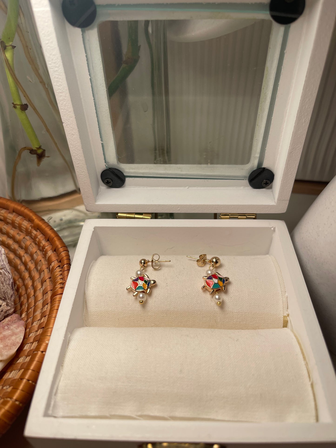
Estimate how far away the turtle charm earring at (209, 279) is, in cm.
12.5
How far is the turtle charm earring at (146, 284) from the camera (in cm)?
12.5
